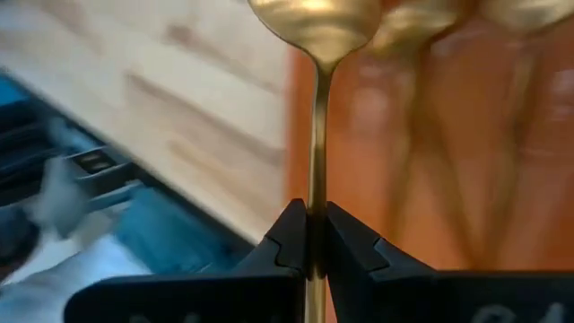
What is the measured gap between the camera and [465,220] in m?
0.168

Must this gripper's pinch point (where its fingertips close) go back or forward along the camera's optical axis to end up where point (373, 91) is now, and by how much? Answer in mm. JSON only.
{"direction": "forward", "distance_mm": 64}

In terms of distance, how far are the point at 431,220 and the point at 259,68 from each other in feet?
0.504

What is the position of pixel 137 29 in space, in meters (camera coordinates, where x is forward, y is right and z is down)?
(0.264, -0.141, -0.121)

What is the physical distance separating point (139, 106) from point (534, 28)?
12.37 inches

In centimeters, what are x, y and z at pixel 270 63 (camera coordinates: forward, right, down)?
(20.4, -1.5, -6.9)

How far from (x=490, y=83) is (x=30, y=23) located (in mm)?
496

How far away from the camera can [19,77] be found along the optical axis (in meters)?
0.426

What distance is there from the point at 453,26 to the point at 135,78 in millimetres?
276

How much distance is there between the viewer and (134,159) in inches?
13.12

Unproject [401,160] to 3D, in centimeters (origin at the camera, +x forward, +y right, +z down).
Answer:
(17.7, 6.7, -0.1)

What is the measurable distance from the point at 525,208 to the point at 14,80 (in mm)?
632

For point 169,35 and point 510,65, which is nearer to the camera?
point 510,65

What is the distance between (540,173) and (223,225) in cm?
24.7

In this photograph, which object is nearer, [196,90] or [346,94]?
[346,94]

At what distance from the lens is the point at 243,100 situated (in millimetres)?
227

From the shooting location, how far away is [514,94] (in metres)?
0.140

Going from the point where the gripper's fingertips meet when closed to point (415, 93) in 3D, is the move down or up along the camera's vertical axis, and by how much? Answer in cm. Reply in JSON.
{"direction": "up", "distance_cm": 5.7}

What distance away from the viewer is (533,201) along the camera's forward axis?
0.486 ft

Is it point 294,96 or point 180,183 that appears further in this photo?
point 180,183

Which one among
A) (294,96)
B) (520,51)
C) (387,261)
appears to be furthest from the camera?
(294,96)

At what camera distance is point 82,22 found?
0.998 ft

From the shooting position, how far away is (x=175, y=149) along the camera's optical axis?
290 mm

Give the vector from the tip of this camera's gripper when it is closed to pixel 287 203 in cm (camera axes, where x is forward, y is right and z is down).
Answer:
(12.7, -1.4, 1.5)

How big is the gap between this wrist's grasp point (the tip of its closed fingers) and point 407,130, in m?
0.091

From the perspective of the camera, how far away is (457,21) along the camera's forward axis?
0.465 feet

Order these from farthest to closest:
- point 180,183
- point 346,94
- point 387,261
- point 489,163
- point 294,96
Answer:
point 180,183
point 294,96
point 346,94
point 489,163
point 387,261
